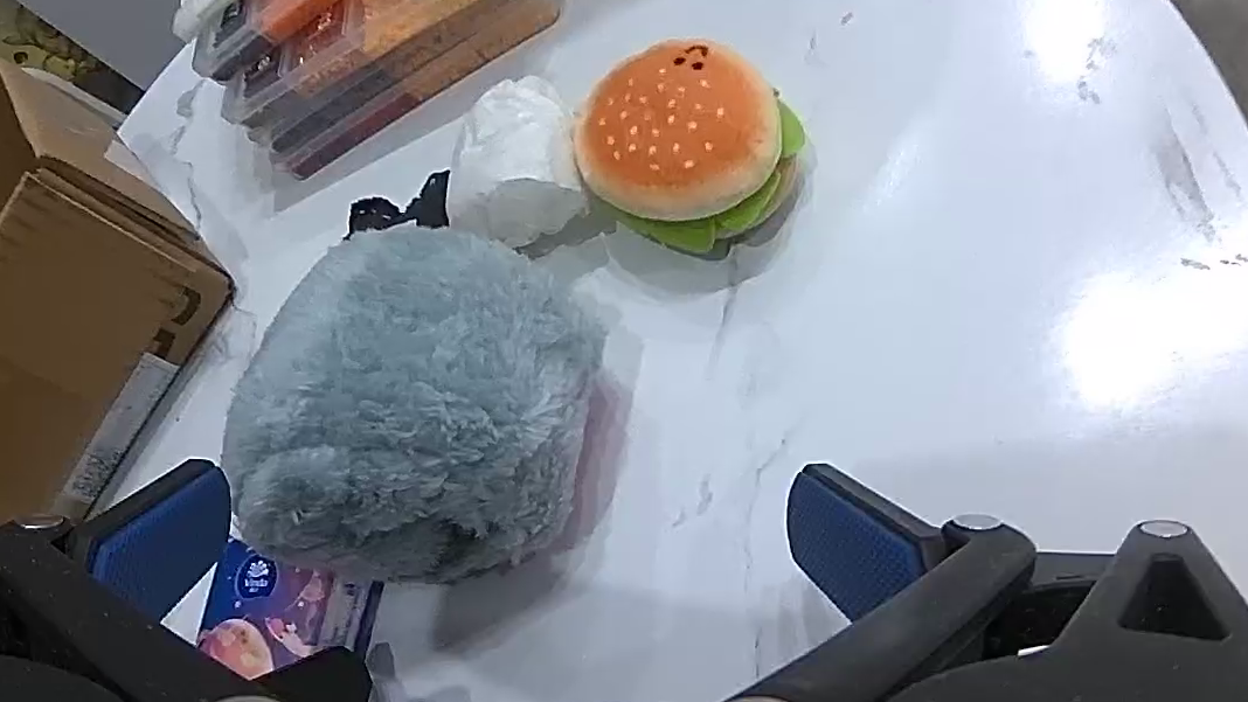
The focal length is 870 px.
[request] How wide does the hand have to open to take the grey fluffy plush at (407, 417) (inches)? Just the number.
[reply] 2.9
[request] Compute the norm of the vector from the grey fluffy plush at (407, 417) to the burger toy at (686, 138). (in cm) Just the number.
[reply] 9.3
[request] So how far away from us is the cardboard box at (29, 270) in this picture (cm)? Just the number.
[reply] 26.7
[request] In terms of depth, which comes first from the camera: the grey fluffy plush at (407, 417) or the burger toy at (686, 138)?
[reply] grey fluffy plush
